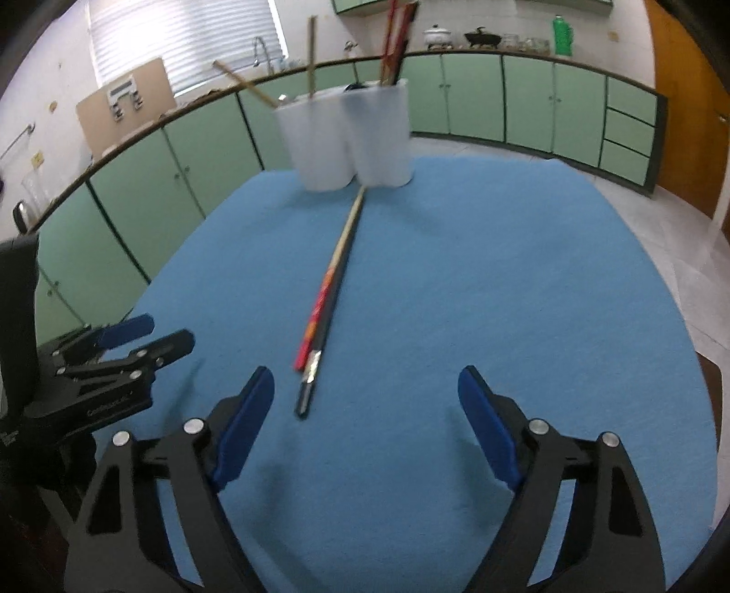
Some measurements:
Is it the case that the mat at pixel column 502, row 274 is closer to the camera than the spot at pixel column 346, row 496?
No

